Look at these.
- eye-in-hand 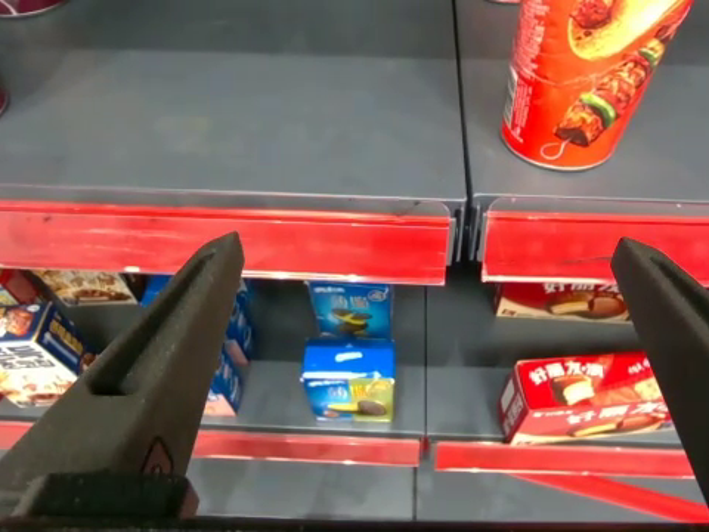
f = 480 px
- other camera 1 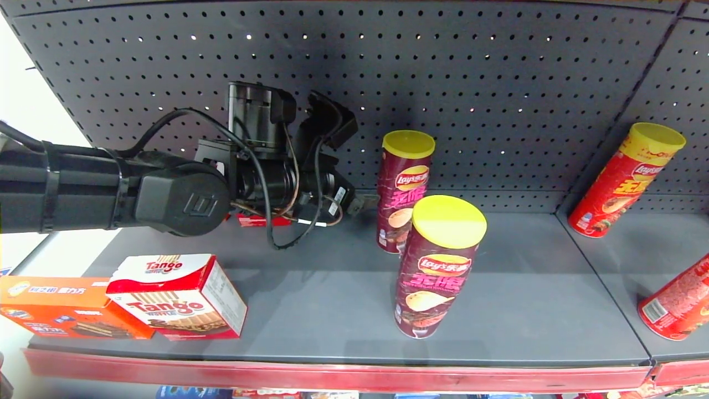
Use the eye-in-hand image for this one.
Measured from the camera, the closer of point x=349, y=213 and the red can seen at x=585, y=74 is the red can seen at x=585, y=74.
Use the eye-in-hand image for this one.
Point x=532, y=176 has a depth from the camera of 266 millimeters.
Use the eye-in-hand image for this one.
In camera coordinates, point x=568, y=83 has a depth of 227 millimeters.
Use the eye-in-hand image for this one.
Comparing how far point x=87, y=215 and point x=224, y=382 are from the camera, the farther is point x=224, y=382.
